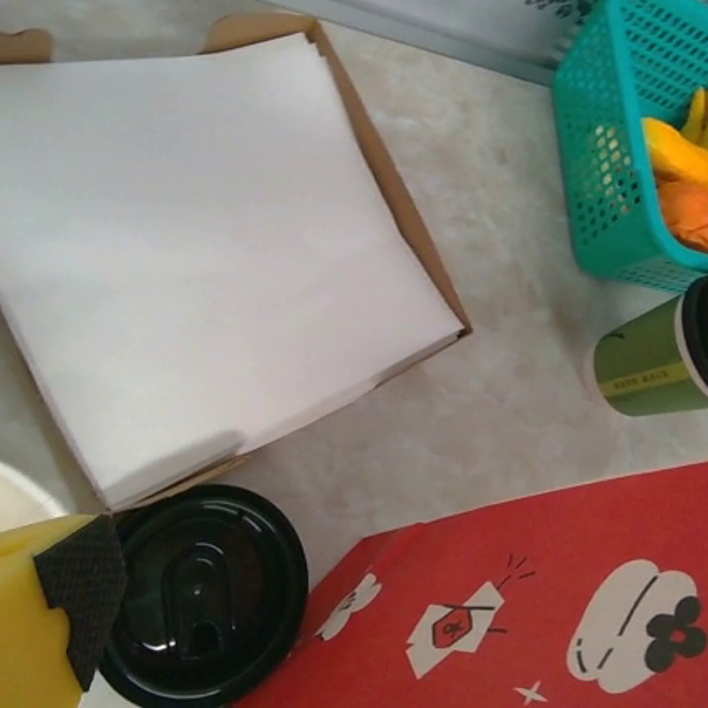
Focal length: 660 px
Looking at this photo's reflection in a mirror, which side of the picture is the box at x=246, y=29 on, right or left?
right
Would a leftward sideways sweep of the gripper, in the camera's view, be the direction that could clip the cup?
no
If the robot was trying to centre the cup, did its aim overshoot to the left?
yes
Would the right arm have the shorter reach to the box at x=246, y=29, if arms stood at the photo's left and right edges?
no
